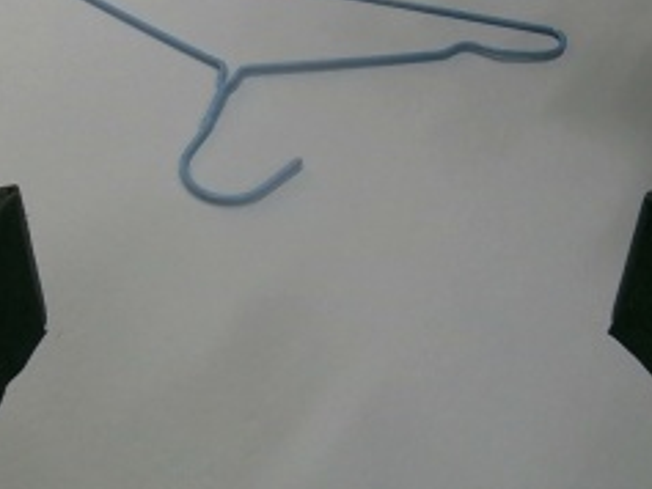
Input: camera distance: pixel <254, 23> less than pixel <281, 424>?
Output: no
Input: Need to know the nearer one: pixel <185, 182> or pixel <416, 366>. Answer in a sentence.
Output: Of pixel <185, 182> and pixel <416, 366>, the lower depth value goes to pixel <416, 366>.
Input: I wonder if pixel <438, 407> is further away from the camera than pixel <565, 289>.
Output: no
Input: From the camera, how far is pixel <334, 309>? Roughly is fine. Answer in a sentence.
Output: The range from the camera to pixel <334, 309> is 0.26 m.
Input: Calculate the distance from pixel <281, 424> to pixel <334, 309>. Roughly is fine. Answer in a sentence.
Output: The real-world distance between pixel <281, 424> and pixel <334, 309> is approximately 0.06 m.
Input: I'm wondering how far pixel <185, 182> is from pixel <416, 366>. Roughly is fine. Answer in a sentence.
Output: A string stretched from pixel <416, 366> to pixel <185, 182> would measure 0.14 m.
